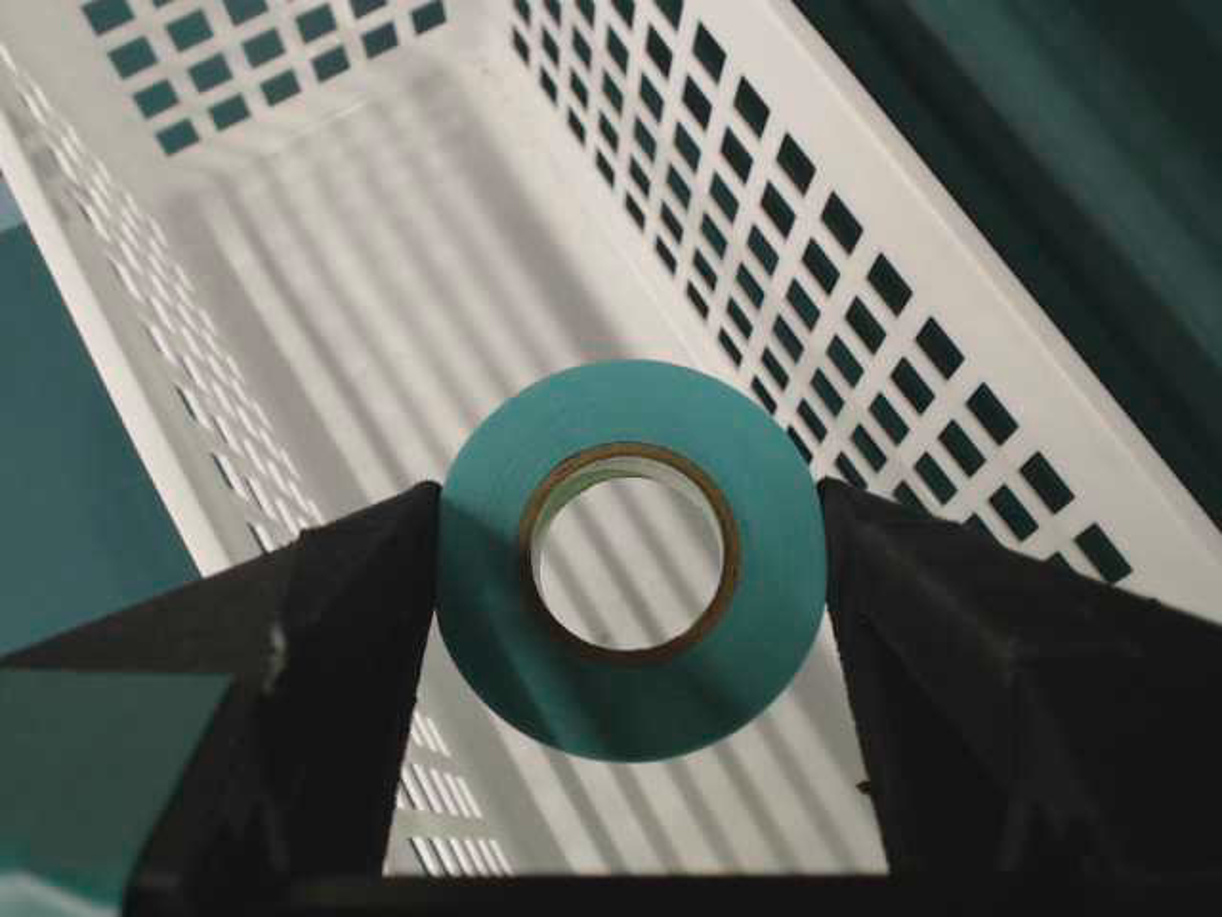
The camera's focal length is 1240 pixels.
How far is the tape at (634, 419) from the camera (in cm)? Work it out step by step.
Actual span ≈ 4.9 cm
Opposite edges: (632, 362), (632, 759)
Apparent span = 759 - 362 = 397 px
Depth = focal length × actual span / apparent span = 1240 × 4.9 / 397 = 15.3 cm
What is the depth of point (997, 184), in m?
0.355
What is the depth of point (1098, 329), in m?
0.342
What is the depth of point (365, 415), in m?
0.332
